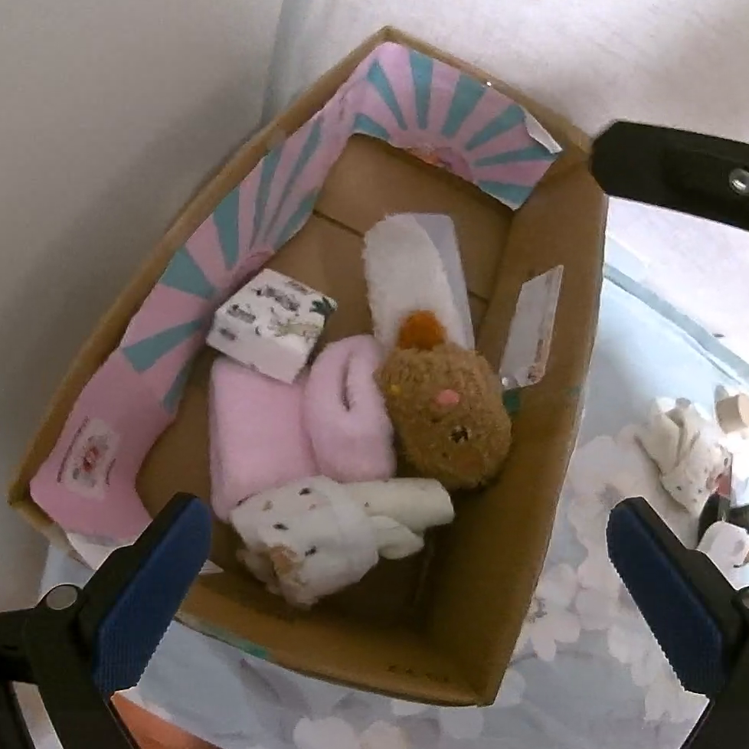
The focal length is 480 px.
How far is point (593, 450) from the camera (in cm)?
31.2
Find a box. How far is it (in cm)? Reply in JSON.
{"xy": [430, 626], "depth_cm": 20.8}
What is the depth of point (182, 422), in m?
0.225
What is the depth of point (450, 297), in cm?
24.1
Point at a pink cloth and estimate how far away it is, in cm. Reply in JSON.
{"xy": [348, 426], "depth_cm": 21.0}
